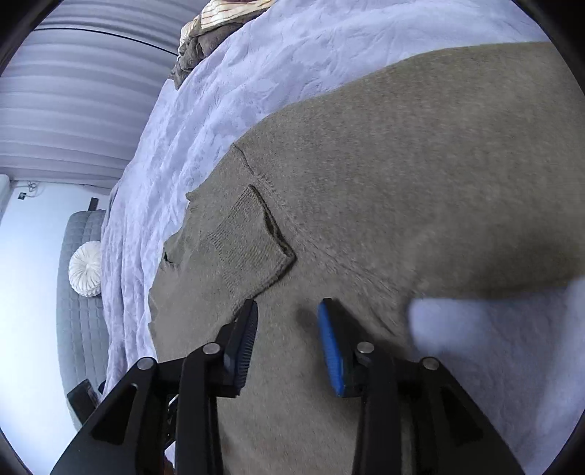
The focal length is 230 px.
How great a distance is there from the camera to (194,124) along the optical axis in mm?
283

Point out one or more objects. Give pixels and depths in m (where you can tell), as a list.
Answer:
- round white cushion (86, 268)
- sweater (402, 182): 0.096 m
- grey quilted seat (82, 329)

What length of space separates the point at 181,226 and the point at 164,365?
0.262 m

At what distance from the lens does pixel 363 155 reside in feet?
0.364

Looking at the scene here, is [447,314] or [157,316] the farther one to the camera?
[157,316]

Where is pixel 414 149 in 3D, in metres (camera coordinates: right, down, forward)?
(0.064, -0.050, 0.093)

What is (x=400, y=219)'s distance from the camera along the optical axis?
0.096m

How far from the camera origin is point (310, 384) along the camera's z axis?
0.120 metres

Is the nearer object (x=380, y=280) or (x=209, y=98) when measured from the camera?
(x=380, y=280)

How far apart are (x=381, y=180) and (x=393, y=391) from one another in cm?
9.4

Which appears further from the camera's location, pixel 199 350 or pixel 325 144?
pixel 325 144

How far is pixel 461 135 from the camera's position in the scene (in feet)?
0.246

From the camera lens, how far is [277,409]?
5.17 inches

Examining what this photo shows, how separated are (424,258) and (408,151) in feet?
0.178

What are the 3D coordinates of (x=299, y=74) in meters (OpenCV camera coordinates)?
(0.011, -0.143, 0.145)

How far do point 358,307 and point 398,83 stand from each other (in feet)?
0.436

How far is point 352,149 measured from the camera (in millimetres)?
116

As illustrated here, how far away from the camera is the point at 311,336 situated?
0.416ft
